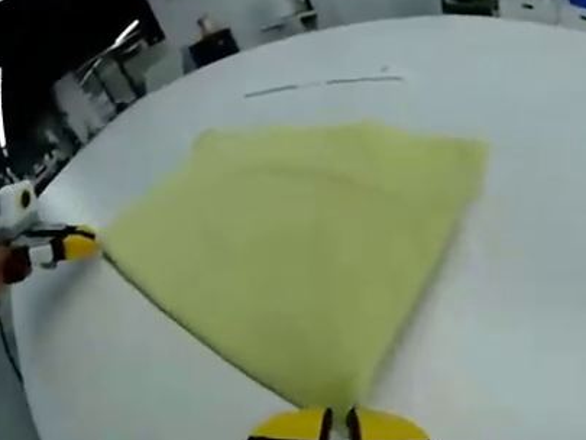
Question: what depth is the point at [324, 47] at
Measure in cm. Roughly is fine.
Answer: 65

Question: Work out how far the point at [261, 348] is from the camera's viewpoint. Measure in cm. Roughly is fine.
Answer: 15

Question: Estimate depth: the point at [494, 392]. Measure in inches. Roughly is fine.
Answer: 4

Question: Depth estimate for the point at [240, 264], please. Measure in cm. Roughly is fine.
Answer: 20

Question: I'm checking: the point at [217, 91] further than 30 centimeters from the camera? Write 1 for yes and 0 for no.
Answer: 1

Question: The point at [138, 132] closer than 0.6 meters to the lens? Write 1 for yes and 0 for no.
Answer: 0

